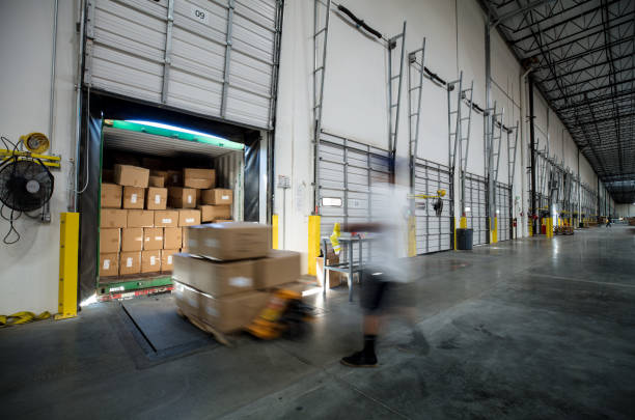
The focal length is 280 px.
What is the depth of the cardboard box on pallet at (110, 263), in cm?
427.0
